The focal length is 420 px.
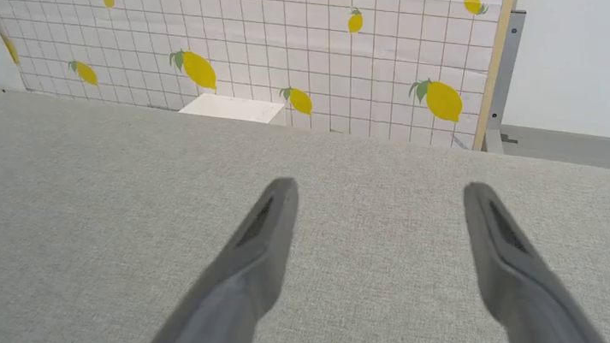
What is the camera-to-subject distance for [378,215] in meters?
0.334

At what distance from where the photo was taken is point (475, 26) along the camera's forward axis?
0.779 meters

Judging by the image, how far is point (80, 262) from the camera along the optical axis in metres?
0.308

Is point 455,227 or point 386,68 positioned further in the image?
point 386,68

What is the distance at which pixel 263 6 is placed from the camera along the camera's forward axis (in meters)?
0.904

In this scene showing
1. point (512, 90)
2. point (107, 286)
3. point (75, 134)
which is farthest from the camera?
point (512, 90)

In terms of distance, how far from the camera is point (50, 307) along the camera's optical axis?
280mm

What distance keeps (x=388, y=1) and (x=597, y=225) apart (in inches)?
24.76

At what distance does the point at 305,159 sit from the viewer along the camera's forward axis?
1.352ft

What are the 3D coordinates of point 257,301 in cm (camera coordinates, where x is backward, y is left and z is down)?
(-8.4, 0.8, 2.5)

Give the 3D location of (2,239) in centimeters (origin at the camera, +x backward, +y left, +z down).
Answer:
(-33.1, 21.3, 4.8)

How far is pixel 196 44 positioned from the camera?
3.316 ft

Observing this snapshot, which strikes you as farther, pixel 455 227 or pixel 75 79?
pixel 75 79

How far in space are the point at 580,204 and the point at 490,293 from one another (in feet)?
1.086

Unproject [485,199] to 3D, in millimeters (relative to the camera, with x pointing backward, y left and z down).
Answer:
(-96, -43, 7)

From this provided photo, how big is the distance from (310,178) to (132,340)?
18.5 cm

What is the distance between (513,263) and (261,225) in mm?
52

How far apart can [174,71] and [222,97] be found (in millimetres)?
129

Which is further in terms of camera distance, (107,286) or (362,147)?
(362,147)

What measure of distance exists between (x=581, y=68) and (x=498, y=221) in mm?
1061

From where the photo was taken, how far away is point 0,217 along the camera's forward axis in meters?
0.352

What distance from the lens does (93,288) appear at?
0.289 metres

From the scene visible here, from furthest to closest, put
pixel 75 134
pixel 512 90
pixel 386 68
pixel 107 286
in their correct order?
pixel 512 90 > pixel 386 68 > pixel 75 134 > pixel 107 286
